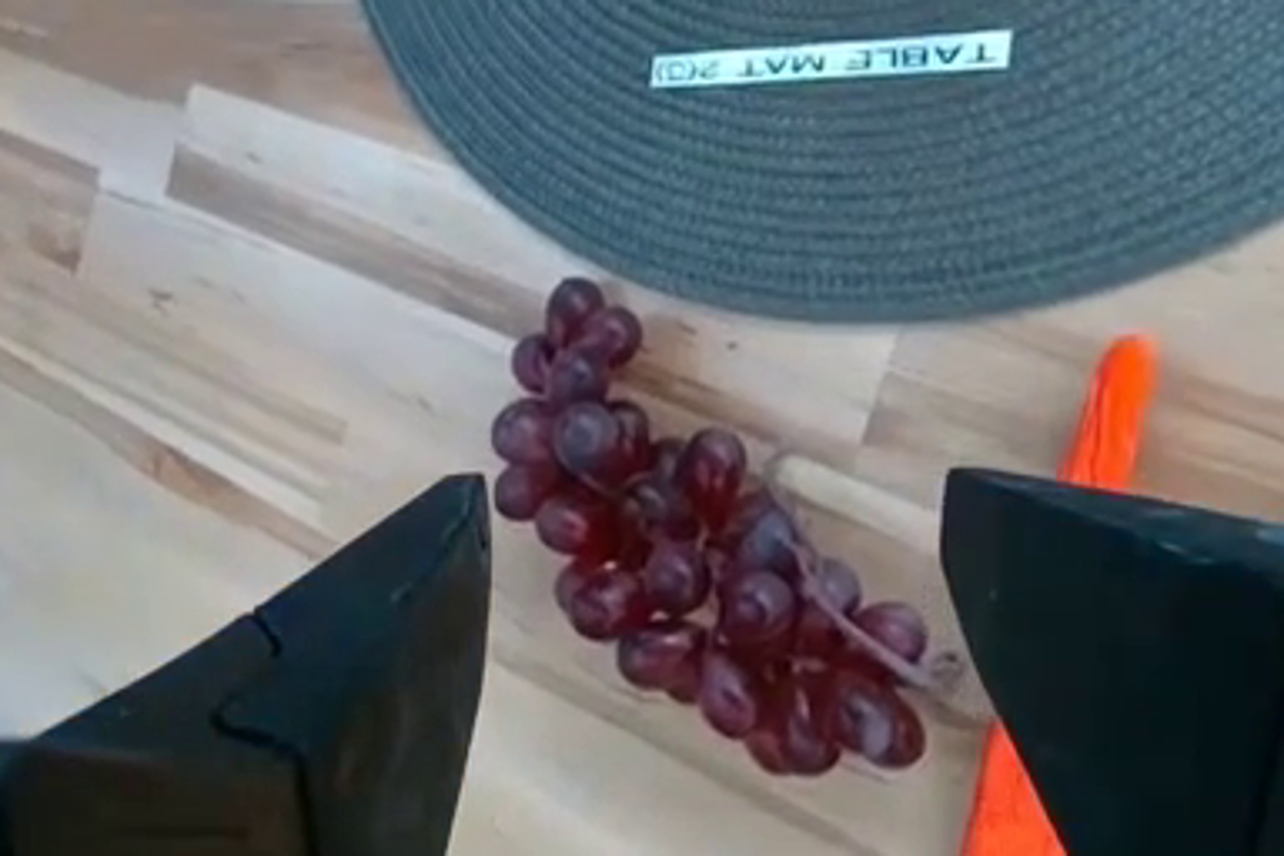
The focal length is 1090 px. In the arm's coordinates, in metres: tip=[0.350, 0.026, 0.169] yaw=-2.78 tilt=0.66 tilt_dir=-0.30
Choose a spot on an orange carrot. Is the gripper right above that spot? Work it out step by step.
Orange carrot: at (1011, 847)
Where the gripper would land: (1053, 424)
Gap right in the picture ≈ -0.007 m
Gap up in the picture ≈ -0.099 m
Picture right, in the arm's axes = (cos(yaw), sin(yaw)) = (cos(-2.78), sin(-2.78)) = (-0.935, -0.354)
Picture up, in the arm's axes = (-sin(yaw), cos(yaw)) = (0.354, -0.935)
Move = gap right × picture right + gap up × picture up = -0.007 × (-0.935, -0.354) + (-0.099) × (0.354, -0.935) = (-0.029, 0.095) m
New position = tip + move = (0.350, 0.026) + (-0.029, 0.095) = (0.321, 0.121) m
Length of the move = √((-0.029)² + 0.095²) = 0.099 m
Lined up (within 0.02 m)? 0.099 ≥ 0.02, so no
